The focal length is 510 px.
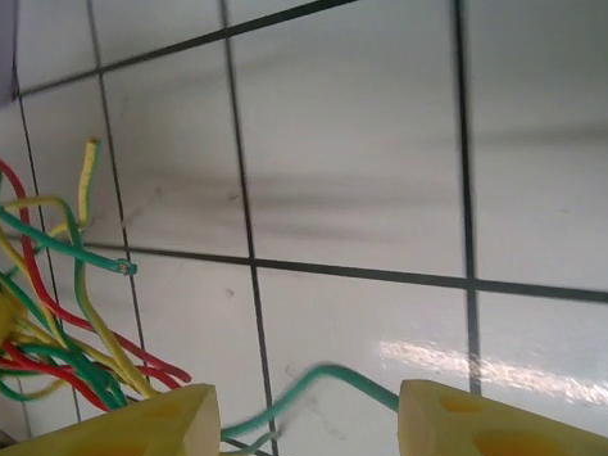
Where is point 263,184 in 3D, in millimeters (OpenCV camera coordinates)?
(-17, -19, 217)

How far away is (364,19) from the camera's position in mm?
173

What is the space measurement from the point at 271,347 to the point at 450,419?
0.547 ft

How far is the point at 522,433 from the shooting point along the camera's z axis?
0.233 feet

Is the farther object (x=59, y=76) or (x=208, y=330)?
(x=59, y=76)

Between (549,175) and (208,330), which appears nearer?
(549,175)

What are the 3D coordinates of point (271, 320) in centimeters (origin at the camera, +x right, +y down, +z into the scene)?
(-1.5, 4.2, 23.1)

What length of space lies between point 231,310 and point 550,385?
0.14 m

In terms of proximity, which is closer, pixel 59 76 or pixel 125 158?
pixel 125 158

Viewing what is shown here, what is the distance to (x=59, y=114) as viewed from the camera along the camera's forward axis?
307 mm

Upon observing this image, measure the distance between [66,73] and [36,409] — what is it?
0.29m

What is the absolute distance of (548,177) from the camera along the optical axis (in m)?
0.15

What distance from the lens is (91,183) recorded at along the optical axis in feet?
0.95

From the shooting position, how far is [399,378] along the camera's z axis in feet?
0.64

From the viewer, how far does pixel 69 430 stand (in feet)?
0.23

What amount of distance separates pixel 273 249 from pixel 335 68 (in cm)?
8.1

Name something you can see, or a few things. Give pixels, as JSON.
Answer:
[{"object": "loose green strand", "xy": [323, 374]}]

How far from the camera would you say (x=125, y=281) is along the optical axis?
299 mm
